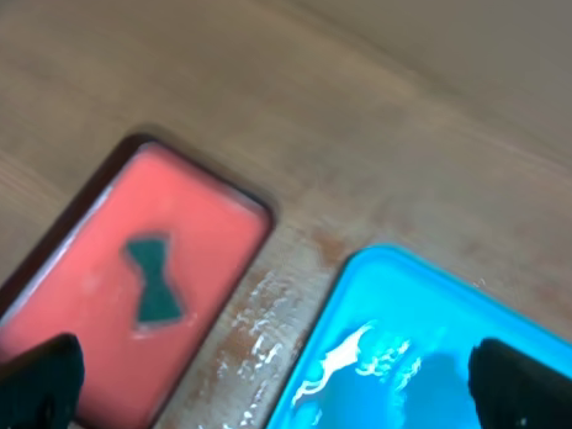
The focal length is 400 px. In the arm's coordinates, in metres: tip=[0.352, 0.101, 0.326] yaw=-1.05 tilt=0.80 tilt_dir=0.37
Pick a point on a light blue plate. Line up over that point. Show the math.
Light blue plate: at (379, 380)
Where the gripper would land: (225, 351)
Error right in the image: about 0.161 m
Error up in the image: about -0.028 m
Image right, in the arm's axes = (cos(yaw), sin(yaw)) = (cos(-1.05), sin(-1.05)) = (0.498, -0.867)
Image up, in the arm's axes = (-sin(yaw), cos(yaw)) = (0.867, 0.498)
Move = error right * image right + error up * image up = 0.161 * (0.498, -0.867) + (-0.028) * (0.867, 0.498) = (0.056, -0.154) m
Goal = tip + move = (0.352, 0.101) + (0.056, -0.154) = (0.408, -0.053) m
Length of the move = sqrt(0.056^2 + (-0.154)^2) = 0.164 m
Lined up before the move (within 0.02 m)? 0.164 >= 0.02, so no
